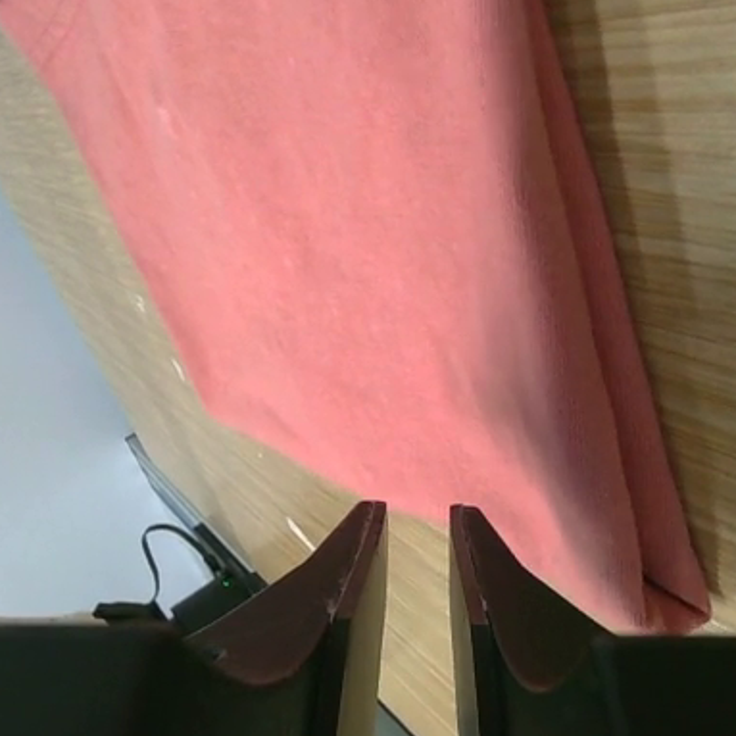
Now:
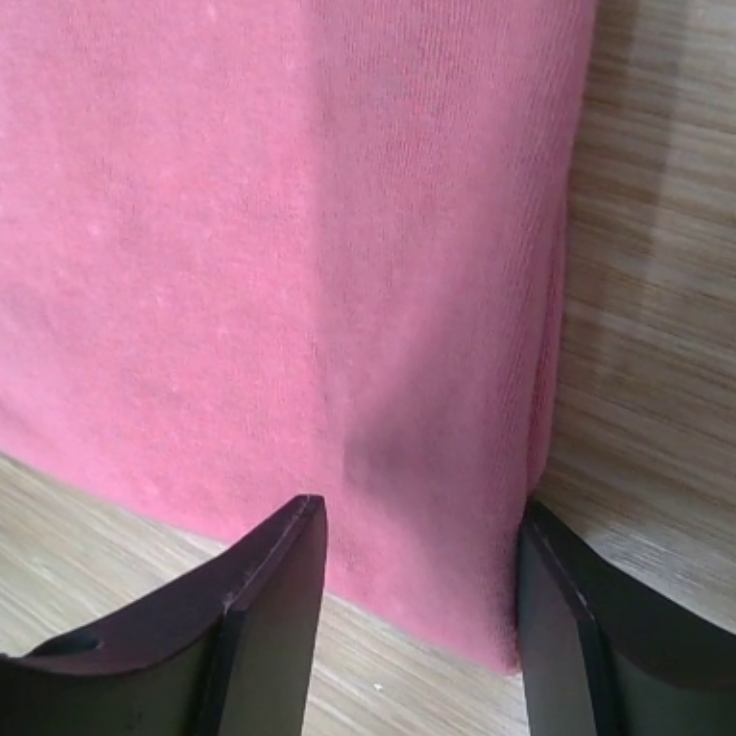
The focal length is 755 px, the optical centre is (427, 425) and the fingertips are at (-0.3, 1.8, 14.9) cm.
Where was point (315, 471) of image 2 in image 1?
[467, 446]
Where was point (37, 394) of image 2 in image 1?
[290, 405]
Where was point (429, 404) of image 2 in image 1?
[508, 364]
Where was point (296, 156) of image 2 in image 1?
[368, 161]
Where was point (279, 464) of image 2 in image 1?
[442, 442]
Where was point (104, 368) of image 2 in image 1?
[317, 375]
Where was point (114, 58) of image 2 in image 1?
[257, 121]
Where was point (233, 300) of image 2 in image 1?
[374, 299]
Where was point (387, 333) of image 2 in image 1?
[467, 304]
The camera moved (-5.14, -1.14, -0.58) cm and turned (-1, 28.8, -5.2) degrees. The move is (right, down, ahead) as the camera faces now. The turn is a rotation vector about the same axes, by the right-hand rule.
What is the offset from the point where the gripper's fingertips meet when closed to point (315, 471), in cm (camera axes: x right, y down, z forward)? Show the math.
Same point in image 1: (467, 446)
Lens distortion: small
With the camera's turn undone = (467, 446) rotated by (1, -28.8, 5.2) degrees = (61, 419)
Shift in x = 61 - 315 = -254 px
Pixels from centre = 61 - 427 = -366 px
Depth = (focal length × move right - pixels from centre × move ahead) / shift = (755 × (-5.14) - (-366) × (-0.58)) / (-254) = (-3880.7 - 212.28) / (-254) = -4092.98 / (-254) = 16.1 cm
Right of the camera = (x - centre x) × depth / focal length = (315 - 427) × 16.1 / 755 = -2.4 cm
Down from the camera = (y - centre y) × depth / focal length = (471 - 425) × 16.1 / 755 = 1.0 cm
From the fingertips = (right, down, depth) - fingertips = (-2.4, 1.0, 16.1) - (-0.3, 1.8, 14.9) = (-2.1, -0.8, 1.2) cm
Between the fingers? maybe
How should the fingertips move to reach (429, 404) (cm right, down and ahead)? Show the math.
Same point in image 1: (508, 364)
Lens distortion: small
With the camera's turn undone = (508, 364) rotated by (1, -28.8, 5.2) degrees = (119, 335)
Shift in x = 119 - 429 = -310 px
Pixels from centre = 119 - 427 = -308 px
Depth = (focal length × move right - pixels from centre × move ahead) / shift = (755 × (-5.14) - (-308) × (-0.58)) / (-310) = (-3880.7 - 178.64) / (-310) = -4059.34 / (-310) = 13.1 cm
Right of the camera = (x - centre x) × depth / focal length = (429 - 427) × 13.1 / 755 = 0.0 cm
Down from the camera = (y - centre y) × depth / focal length = (404 - 425) × 13.1 / 755 = -0.4 cm
From the fingertips = (right, down, depth) - fingertips = (0.0, -0.4, 13.1) - (-0.3, 1.8, 14.9) = (0.3, -2.2, -1.8) cm
Between the fingers? no
